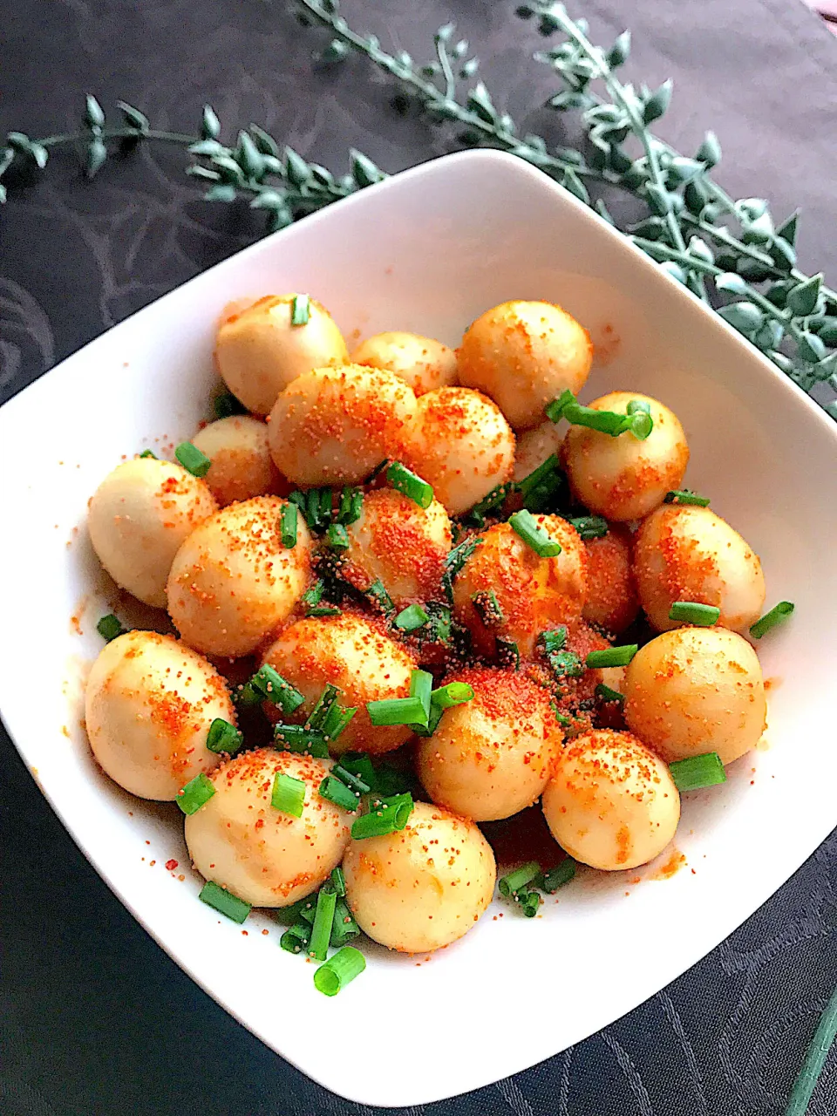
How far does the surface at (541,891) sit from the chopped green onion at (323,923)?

4.7 cm

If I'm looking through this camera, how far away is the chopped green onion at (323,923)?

31.3 cm

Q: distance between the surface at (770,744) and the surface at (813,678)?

1.7 cm

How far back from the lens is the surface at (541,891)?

33.1 cm

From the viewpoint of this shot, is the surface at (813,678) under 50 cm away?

Yes

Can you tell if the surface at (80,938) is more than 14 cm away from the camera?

Yes

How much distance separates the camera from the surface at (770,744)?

33.5 cm

